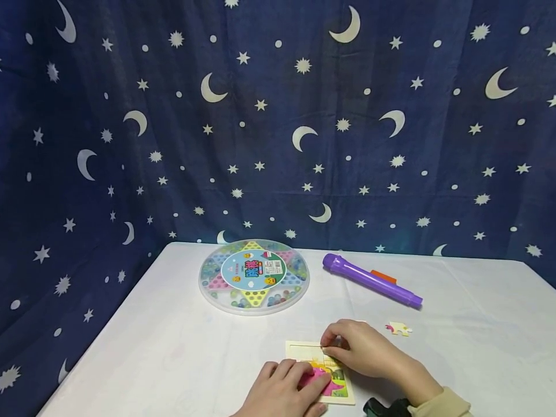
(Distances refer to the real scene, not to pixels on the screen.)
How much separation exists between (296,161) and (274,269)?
316 millimetres

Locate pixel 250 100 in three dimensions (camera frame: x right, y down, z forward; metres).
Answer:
(-0.064, -0.281, 0.631)

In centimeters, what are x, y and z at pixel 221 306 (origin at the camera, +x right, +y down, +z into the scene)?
(-12.8, 24.4, 59.9)

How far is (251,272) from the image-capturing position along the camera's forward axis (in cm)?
68.8

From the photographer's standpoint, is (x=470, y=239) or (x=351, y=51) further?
(x=470, y=239)

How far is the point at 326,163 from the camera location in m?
0.703

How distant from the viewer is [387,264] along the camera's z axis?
74.5 cm

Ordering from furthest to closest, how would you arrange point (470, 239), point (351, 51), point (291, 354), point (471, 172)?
1. point (470, 239)
2. point (471, 172)
3. point (351, 51)
4. point (291, 354)

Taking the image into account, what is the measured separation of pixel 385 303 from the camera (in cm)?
63.0

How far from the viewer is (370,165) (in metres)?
0.707

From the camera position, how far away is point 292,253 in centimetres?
77.5

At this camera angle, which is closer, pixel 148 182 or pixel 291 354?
pixel 291 354

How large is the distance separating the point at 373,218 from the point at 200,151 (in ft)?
1.679

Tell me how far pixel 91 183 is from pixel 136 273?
0.317 meters

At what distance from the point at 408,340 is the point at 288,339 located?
236 millimetres

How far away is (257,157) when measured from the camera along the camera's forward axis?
0.703 m

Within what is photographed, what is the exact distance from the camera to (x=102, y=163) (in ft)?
1.753

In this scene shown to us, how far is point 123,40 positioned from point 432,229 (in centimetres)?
92.6

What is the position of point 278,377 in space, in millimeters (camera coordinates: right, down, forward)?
(1, 296, 429)

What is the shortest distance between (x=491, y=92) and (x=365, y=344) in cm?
64.4

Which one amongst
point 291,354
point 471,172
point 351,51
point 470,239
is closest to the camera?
point 291,354

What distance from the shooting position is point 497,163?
699mm

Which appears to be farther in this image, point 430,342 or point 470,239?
point 470,239
